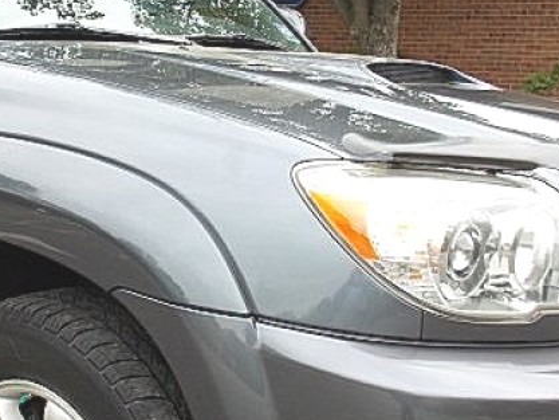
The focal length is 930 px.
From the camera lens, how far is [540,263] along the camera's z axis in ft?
5.05

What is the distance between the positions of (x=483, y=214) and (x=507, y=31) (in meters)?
10.4

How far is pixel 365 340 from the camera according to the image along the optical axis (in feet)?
4.77

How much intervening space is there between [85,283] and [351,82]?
779 mm

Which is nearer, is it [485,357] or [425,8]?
[485,357]

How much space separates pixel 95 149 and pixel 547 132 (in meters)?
0.84

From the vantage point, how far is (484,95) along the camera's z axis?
7.40ft

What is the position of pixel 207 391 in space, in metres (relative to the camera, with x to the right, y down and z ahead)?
(-0.12, 0.29, 1.49)

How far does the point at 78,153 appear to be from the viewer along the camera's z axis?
1.69 meters

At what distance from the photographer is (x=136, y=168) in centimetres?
161

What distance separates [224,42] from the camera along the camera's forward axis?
2.82 m

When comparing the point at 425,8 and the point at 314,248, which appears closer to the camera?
the point at 314,248

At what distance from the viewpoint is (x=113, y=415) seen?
1593mm

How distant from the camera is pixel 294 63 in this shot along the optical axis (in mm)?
2450

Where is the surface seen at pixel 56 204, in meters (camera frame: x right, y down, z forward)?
(-0.41, -0.01, 1.66)

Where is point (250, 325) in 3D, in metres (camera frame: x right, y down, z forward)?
(-0.05, 0.18, 1.46)

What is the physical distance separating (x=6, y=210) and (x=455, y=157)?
2.72 ft

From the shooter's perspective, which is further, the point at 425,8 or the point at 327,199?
the point at 425,8

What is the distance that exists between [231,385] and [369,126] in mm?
533

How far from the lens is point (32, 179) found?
67.5 inches

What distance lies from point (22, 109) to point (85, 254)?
384 mm
